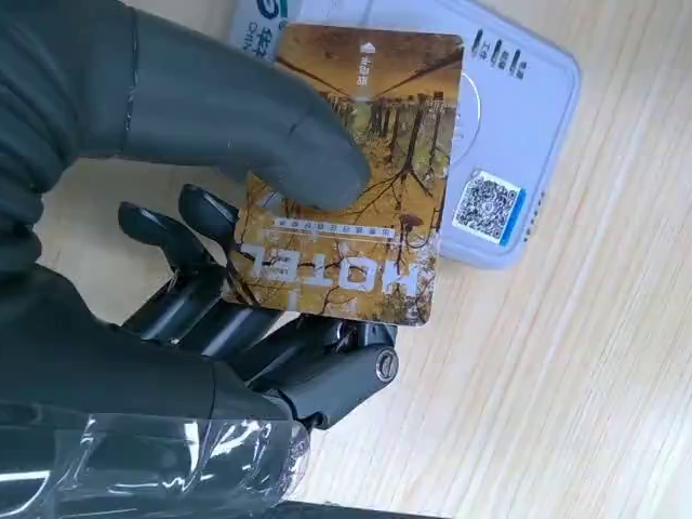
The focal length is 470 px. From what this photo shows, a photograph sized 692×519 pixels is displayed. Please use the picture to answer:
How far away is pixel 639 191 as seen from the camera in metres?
0.222

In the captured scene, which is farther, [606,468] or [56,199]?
[606,468]

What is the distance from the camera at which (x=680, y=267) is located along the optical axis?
0.793 feet

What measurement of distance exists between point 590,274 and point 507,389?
7.0 cm

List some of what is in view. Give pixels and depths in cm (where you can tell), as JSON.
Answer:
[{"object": "sensor", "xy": [504, 130], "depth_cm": 18.5}, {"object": "card", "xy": [399, 162]}]

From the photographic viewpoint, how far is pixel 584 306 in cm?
22.9

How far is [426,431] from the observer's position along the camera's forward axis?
0.219 metres

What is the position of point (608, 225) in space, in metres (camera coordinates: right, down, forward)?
(0.127, -0.016, 0.221)

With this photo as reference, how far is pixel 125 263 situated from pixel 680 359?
0.958 feet

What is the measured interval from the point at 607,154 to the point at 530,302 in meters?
0.077

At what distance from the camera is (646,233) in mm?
229

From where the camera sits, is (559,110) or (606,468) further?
(606,468)

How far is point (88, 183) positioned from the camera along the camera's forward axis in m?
0.177

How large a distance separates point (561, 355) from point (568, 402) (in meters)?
0.030

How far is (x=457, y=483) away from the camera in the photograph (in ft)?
0.763

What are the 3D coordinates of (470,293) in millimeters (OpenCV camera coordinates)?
(56, 15, 210)

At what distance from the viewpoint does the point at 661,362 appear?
255 millimetres
